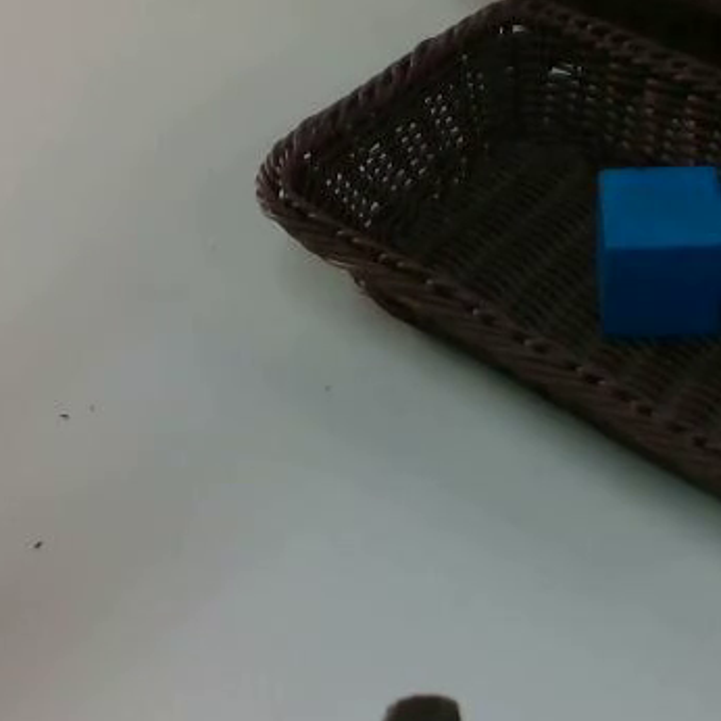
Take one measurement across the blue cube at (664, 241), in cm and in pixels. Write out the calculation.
True span ~ 6.9 cm
Opposite edges: (664, 167), (664, 336)
Span in the image = 336 - 167 = 169 px
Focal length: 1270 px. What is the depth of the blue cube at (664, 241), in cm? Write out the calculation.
Depth = focal length * true span / span in the image = 1270 * 6.9 / 169 = 51.9 cm
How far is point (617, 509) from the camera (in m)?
0.49
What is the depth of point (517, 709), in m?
0.43
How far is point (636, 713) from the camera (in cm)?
42.9
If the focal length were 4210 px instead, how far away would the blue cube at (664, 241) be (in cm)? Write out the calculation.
Depth = focal length * true span / span in the image = 4210 * 6.9 / 169 = 171.9 cm
